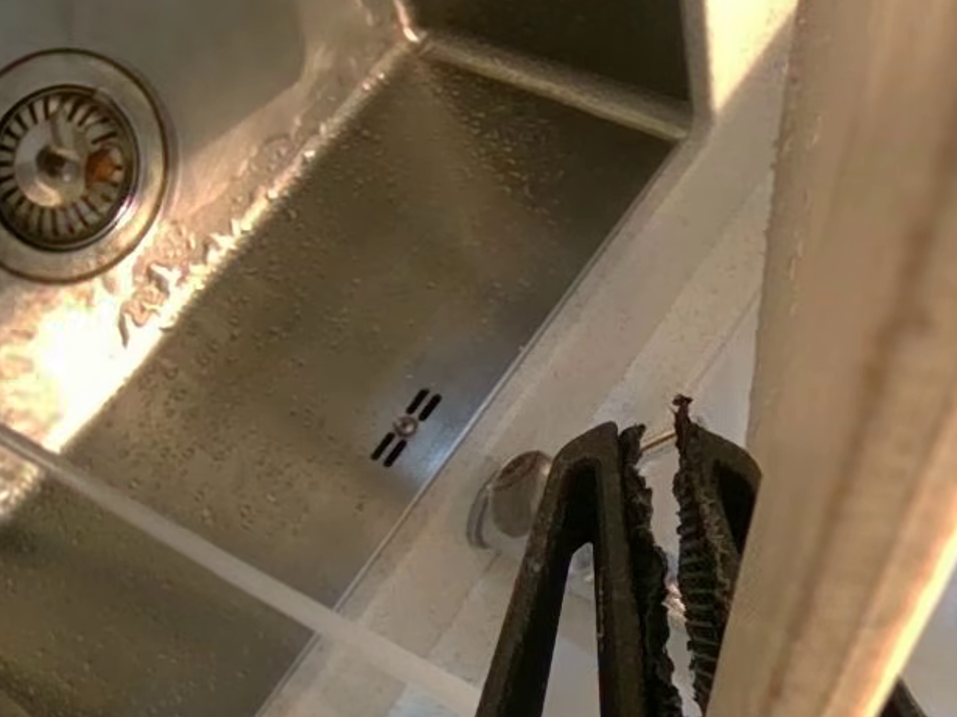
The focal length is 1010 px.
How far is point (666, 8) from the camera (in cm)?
54.3
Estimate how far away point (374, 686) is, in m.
0.538
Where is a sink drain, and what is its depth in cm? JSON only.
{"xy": [59, 146], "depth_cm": 50.0}
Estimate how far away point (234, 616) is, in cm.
51.8
